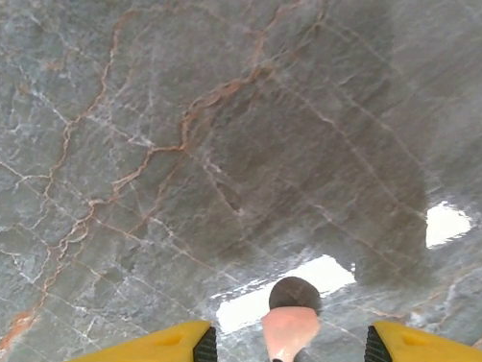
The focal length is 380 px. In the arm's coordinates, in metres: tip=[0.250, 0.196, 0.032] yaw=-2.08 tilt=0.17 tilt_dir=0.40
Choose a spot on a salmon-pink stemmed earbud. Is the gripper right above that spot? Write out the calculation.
Salmon-pink stemmed earbud: pixel (290, 332)
Where the gripper would land: (298, 302)
Gap right in the picture ≈ -0.003 m
Gap up in the picture ≈ -0.007 m
Picture right, in the arm's axes = (cos(yaw), sin(yaw)) = (cos(-2.08), sin(-2.08)) = (-0.487, -0.873)
Picture up, in the arm's axes = (-sin(yaw), cos(yaw)) = (0.873, -0.487)
Move = gap right · picture right + gap up · picture up = -0.003 · (-0.487, -0.873) + (-0.007) · (0.873, -0.487) = (-0.005, 0.006) m
New position = tip + move = (0.250, 0.196) + (-0.005, 0.006) = (0.245, 0.202) m
Length of the move = √((-0.005)² + 0.006²) = 0.008 m
Lined up (within 0.02 m)? 0.008 < 0.02, so yes
